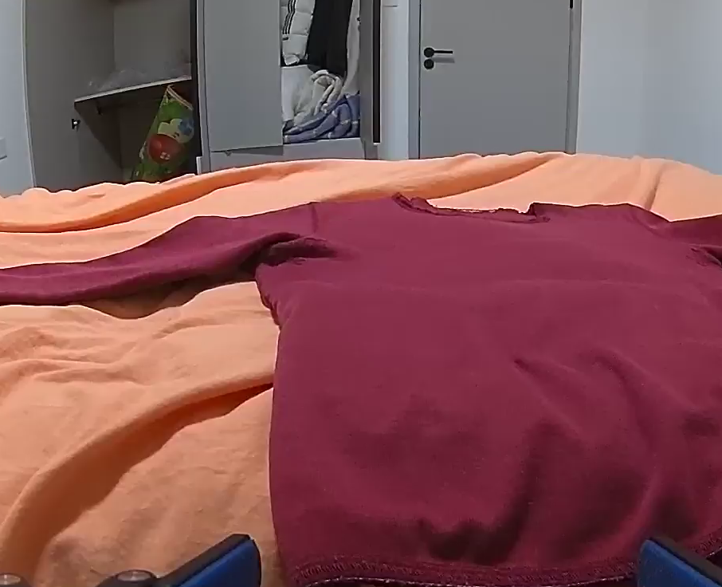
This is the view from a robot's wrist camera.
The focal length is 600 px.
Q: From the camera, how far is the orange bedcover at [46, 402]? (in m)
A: 0.2 m.
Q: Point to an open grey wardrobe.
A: [237, 35]
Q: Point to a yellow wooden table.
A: I can't tell, because I don't see any yellow wooden table.
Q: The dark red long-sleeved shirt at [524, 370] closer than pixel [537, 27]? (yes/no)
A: Yes.
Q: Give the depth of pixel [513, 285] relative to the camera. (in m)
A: 0.3 m.
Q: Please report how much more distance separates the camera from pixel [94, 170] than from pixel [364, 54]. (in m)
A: 0.4 m.
